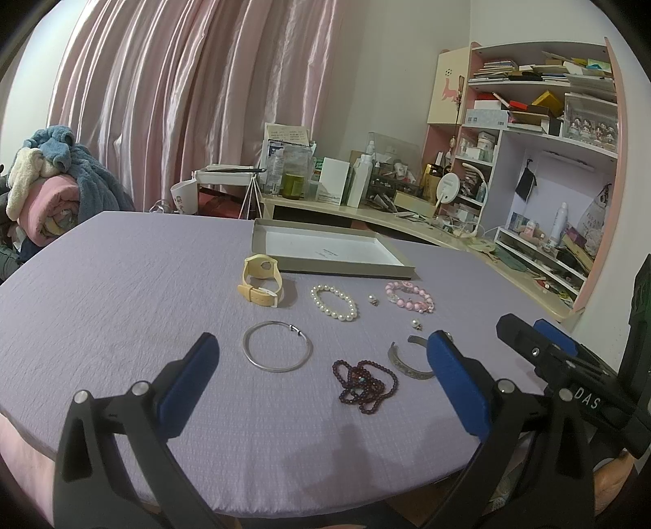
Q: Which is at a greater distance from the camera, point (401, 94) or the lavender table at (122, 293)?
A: Point (401, 94).
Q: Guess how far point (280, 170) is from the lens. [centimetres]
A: 88.8 centimetres.
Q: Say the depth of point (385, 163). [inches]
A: 47.7 inches.
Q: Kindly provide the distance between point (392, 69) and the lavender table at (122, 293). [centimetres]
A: 158.4 centimetres.
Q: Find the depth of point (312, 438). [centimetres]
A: 16.1 centimetres.
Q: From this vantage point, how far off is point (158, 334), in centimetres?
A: 21.5 centimetres.
